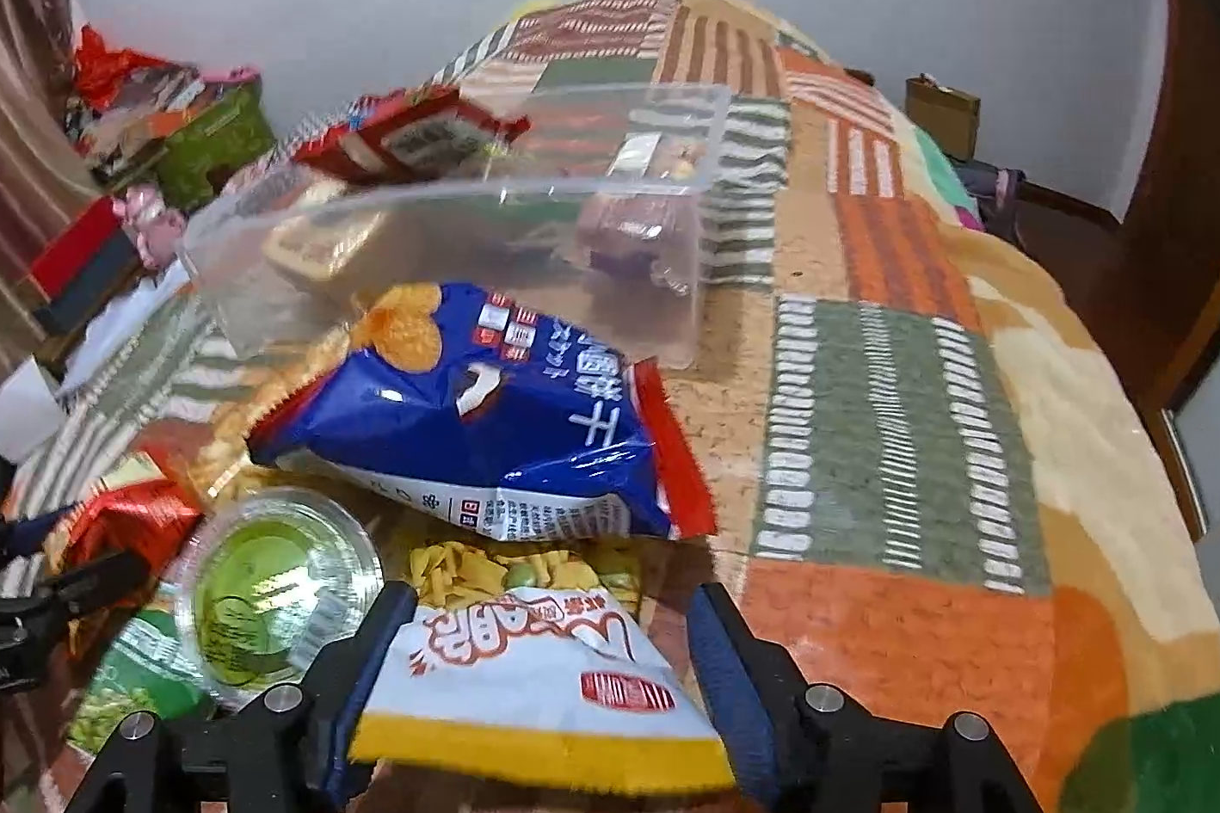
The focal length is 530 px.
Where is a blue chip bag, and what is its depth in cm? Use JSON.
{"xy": [474, 409], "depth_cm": 11.4}
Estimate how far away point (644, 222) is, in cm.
14.3
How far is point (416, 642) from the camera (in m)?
0.090
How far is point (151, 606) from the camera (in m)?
0.137
